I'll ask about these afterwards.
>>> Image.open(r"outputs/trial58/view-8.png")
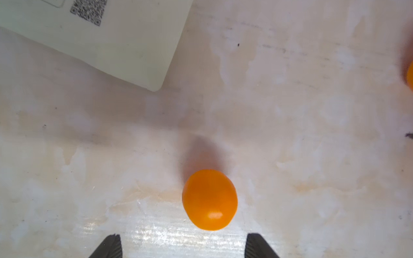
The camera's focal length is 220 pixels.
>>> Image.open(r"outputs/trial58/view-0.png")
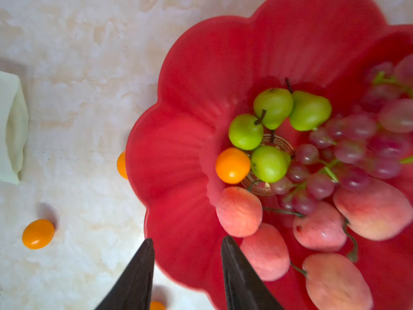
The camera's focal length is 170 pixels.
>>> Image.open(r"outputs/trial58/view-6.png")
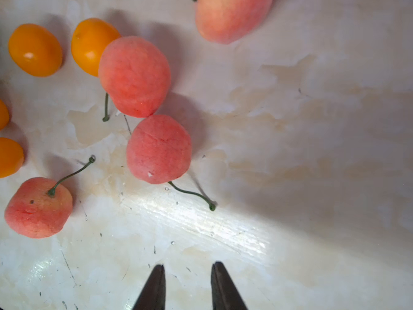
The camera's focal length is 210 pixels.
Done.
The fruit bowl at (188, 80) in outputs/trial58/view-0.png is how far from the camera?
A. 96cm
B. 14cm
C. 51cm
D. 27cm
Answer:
B
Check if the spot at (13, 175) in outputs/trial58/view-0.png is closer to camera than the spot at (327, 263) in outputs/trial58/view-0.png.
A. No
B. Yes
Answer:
A
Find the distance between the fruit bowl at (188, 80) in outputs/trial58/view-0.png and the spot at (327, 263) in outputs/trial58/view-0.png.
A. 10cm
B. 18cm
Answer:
B
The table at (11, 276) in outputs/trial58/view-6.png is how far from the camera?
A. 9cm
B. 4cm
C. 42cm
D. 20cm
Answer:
D
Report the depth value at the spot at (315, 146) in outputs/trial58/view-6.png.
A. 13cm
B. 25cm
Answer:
A
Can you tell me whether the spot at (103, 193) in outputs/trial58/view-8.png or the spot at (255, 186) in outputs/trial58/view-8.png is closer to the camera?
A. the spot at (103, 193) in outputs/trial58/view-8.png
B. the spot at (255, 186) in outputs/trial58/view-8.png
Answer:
A
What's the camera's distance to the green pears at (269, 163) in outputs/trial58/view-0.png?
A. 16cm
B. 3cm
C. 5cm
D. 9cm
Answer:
A
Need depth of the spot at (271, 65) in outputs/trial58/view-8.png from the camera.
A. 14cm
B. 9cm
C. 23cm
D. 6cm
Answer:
A
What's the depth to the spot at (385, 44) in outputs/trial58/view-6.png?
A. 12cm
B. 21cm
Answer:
A
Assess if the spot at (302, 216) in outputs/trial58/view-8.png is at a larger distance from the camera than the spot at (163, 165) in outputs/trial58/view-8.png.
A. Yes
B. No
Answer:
A
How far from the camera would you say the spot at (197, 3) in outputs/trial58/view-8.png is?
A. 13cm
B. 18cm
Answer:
A
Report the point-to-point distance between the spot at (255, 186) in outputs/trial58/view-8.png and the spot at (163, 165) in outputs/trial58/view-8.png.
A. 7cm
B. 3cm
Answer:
A
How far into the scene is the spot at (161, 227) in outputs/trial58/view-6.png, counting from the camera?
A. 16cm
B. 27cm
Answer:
A
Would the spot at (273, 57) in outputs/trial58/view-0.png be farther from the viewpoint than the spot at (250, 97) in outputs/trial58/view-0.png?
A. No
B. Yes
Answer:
A
